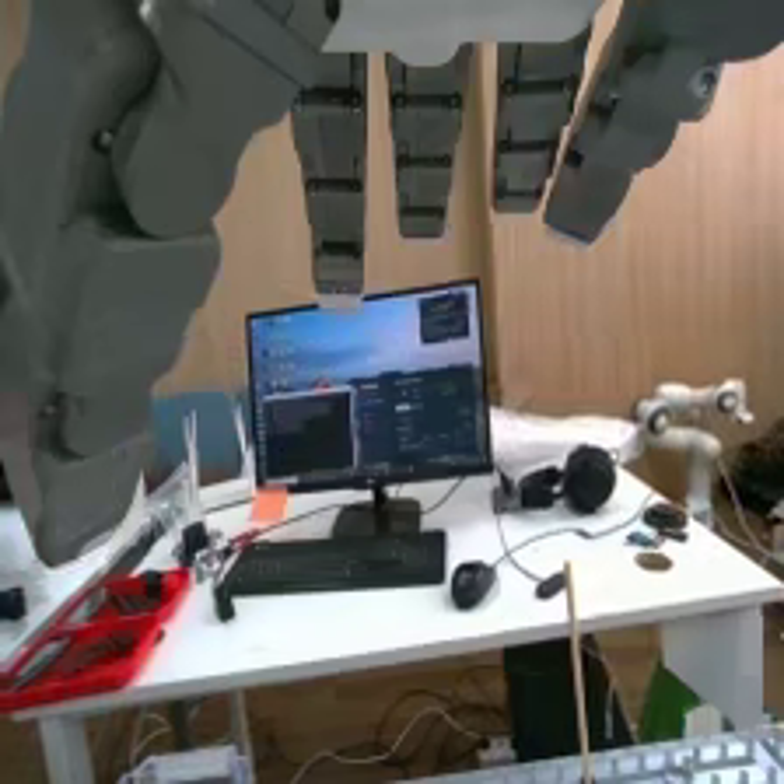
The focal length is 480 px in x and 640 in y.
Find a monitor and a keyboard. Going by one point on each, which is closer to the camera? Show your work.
Monitor: pixel (383, 393), depth ≈ 108.1 cm
Keyboard: pixel (390, 558), depth ≈ 93.7 cm
Compare the depths: 93.7 < 108.1
Answer: keyboard
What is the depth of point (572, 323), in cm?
258.1
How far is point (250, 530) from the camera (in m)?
1.156
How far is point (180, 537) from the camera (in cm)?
113.6
